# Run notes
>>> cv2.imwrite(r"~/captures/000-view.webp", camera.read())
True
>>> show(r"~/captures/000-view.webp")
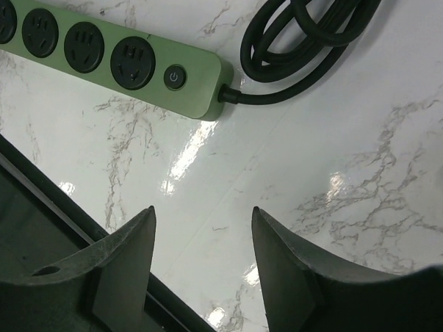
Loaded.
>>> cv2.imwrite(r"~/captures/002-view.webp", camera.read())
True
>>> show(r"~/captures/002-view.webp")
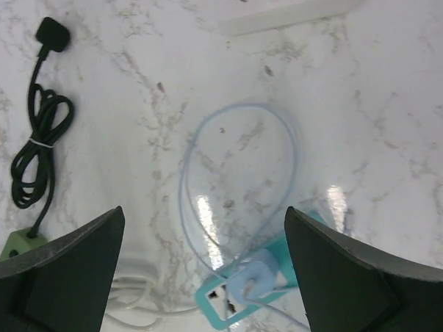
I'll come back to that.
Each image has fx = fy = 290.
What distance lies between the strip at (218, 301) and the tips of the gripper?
It's 19.0 cm.
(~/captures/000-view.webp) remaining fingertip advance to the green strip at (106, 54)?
Around 12.5 cm forward.
